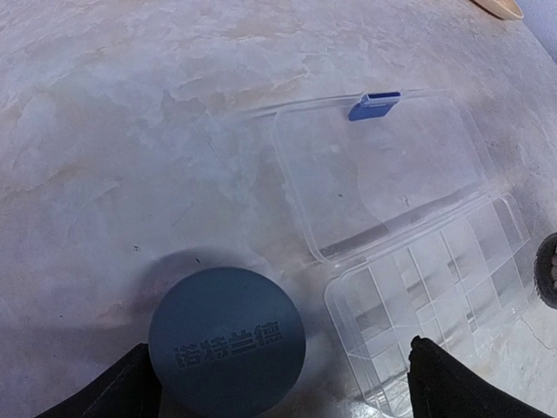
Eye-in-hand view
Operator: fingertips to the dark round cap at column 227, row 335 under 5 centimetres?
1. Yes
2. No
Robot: 1
